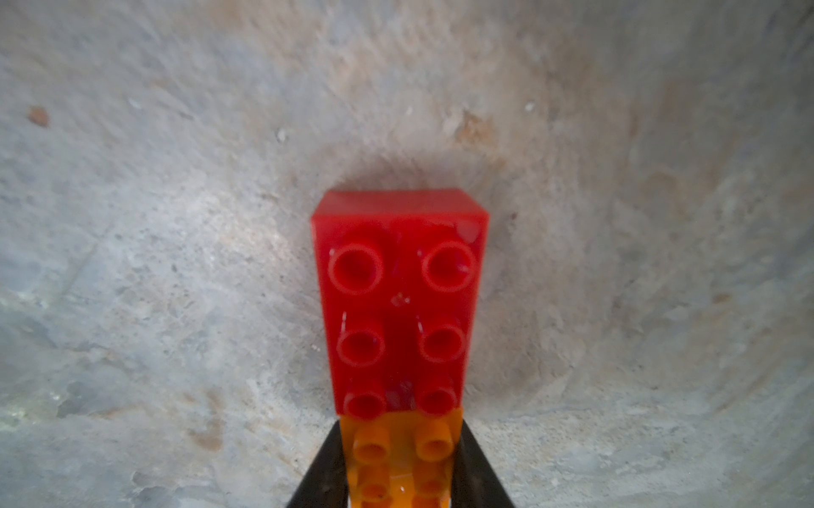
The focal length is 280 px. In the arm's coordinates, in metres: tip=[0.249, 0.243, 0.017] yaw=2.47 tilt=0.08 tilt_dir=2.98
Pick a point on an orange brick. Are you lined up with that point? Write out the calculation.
Orange brick: at (402, 453)
Spot straight below the gripper: (396, 431)
Error right in the picture: about 0.001 m
Error up in the picture: about 0.013 m (measured in the arm's xy plane; from this camera angle, the point appears below the landing spot)
Picture right, in the arm's axes = (cos(yaw), sin(yaw)) = (cos(2.47), sin(2.47)) = (-0.783, 0.622)
Picture up, in the arm's axes = (-sin(yaw), cos(yaw)) = (-0.622, -0.783)
Move = error right * picture right + error up * picture up = 0.001 * (-0.783, 0.622) + 0.013 * (-0.622, -0.783) = (-0.009, -0.010) m
Goal = tip + move = (0.249, 0.243) + (-0.009, -0.010) = (0.240, 0.233) m
Length of the move = sqrt((-0.009)^2 + (-0.010)^2) = 0.013 m
Lined up (within 0.02 m)? 0.013 < 0.02, so yes
